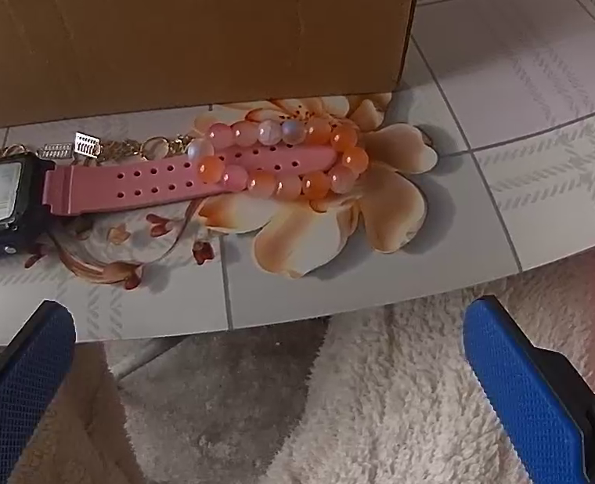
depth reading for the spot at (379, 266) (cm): 16
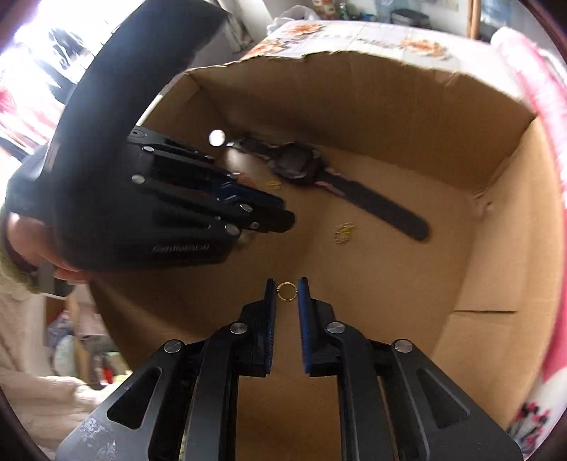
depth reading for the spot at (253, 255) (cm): 18
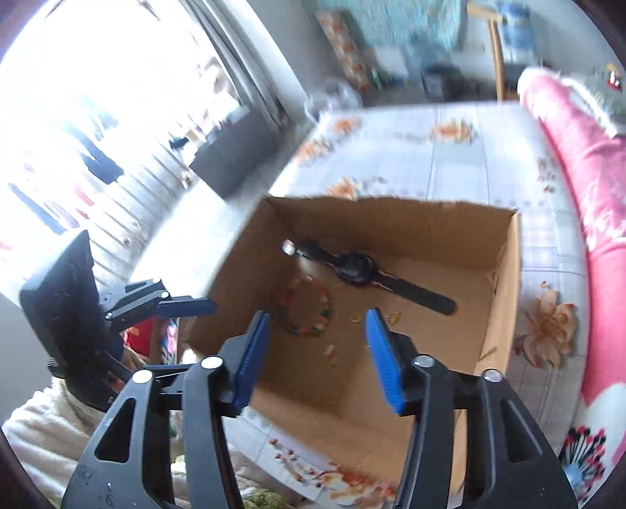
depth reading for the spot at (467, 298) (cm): 20
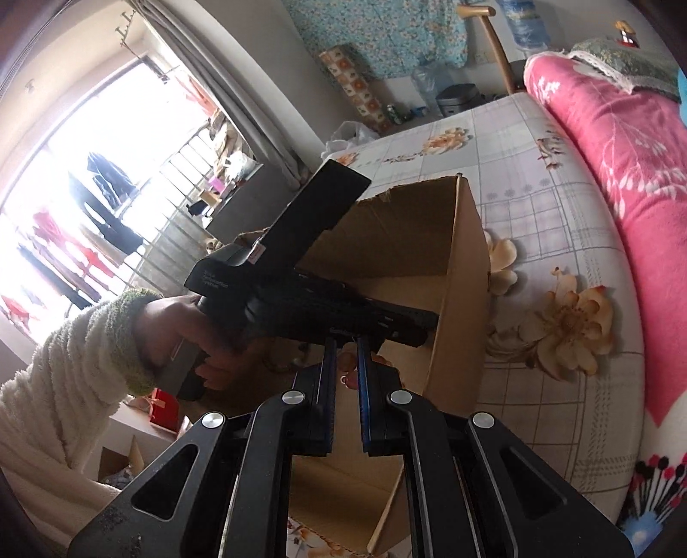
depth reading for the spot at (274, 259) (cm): 16
